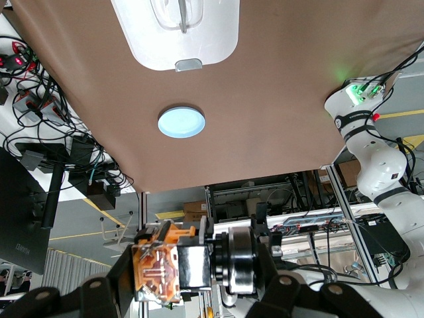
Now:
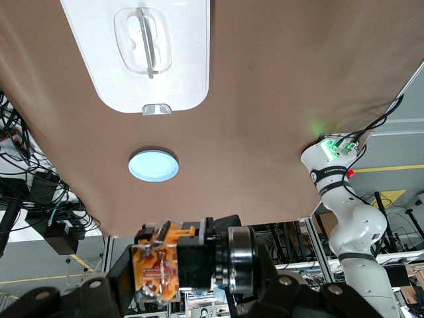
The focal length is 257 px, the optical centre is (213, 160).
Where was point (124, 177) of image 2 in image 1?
[154, 136]
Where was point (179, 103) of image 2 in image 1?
[210, 57]
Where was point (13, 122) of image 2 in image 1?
[50, 90]
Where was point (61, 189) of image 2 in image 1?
[97, 150]
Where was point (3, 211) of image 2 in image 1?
[50, 174]
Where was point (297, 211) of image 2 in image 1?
[319, 159]
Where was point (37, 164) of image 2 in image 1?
[74, 128]
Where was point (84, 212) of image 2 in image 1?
[118, 171]
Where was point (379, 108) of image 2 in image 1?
[410, 46]
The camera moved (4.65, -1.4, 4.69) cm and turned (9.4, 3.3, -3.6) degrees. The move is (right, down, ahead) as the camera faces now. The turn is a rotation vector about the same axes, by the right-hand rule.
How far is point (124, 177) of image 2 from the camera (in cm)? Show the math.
In image 1: (154, 136)
Lens distortion: small
Without the rotation = (154, 136) rotated by (-9.4, -3.3, 3.6) degrees = (139, 174)
Disparity in x = 139 - 124 = 15 px
Pixels from centre = 139 - 213 = -74 px
Depth = (focal length · move right - pixels from centre · move ahead) / disparity = (257 · 4.65 - (-74) · 4.69) / 15 = (1195.05 - (-347.06)) / 15 = 1542.11 / 15 = 102.8 cm
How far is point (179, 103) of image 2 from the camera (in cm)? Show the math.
In image 1: (210, 57)
Lens distortion: small
Without the rotation = (210, 57) rotated by (-9.4, -3.3, 3.6) degrees = (201, 103)
Disparity in x = 201 - 179 = 22 px
Pixels from centre = 201 - 213 = -12 px
Depth = (focal length · move right - pixels from centre · move ahead) / disparity = (257 · 4.65 - (-12) · 4.69) / 22 = (1195.05 - (-56.28)) / 22 = 1251.33 / 22 = 56.9 cm
